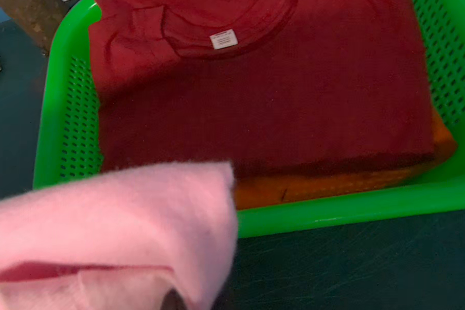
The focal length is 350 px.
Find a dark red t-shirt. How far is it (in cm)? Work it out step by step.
Position in the image: (312, 99)
Opposite edges: (94, 75), (421, 40)
Size in the image = √((421 − 94)² + (75 − 40)²) = 329 px
Real size ≈ 31.4 cm
Depth = focal length × real size ÷ size in the image = 350 × 31.4 ÷ 329 = 33.4 cm
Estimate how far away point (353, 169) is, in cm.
29.4
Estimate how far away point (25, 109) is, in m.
0.494
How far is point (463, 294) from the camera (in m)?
0.268
